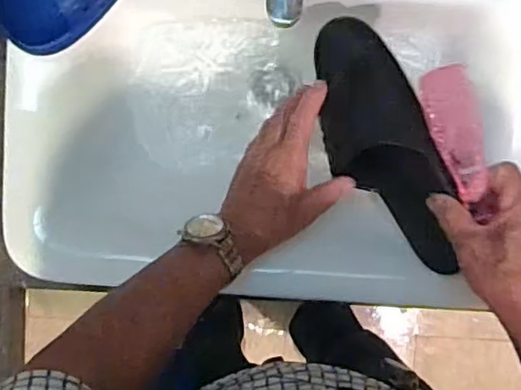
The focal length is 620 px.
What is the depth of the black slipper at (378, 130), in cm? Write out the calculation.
Edges: (331, 19), (444, 275)
Physical size parallel to the image plane ≈ 27.9 cm
Size in the image = √((444 - 331)² + (275 - 19)²) = 280 px
Depth = focal length · physical size / size in the image = 620 · 27.9 / 280 = 61.8 cm
